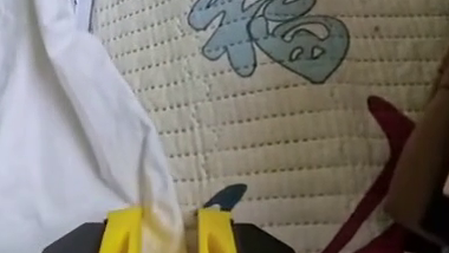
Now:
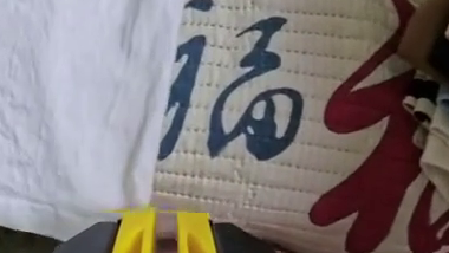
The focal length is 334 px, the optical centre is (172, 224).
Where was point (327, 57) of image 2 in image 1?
[298, 225]
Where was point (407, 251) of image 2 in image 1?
out of view
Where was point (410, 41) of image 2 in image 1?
[400, 194]
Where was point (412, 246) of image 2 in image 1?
out of view
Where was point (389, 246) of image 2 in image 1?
out of view
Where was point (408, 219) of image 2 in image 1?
out of view
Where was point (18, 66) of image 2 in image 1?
out of view
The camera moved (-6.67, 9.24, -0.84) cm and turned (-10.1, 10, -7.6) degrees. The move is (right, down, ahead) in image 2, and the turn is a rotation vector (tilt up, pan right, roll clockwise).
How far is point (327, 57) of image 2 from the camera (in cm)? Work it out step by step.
Same point in image 1: (298, 225)
Lens distortion: too large to triangulate
Depth ≈ 20.2 cm
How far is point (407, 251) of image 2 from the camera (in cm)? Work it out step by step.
Same point in image 1: out of view, so can't triangulate
Depth ≈ 23.1 cm
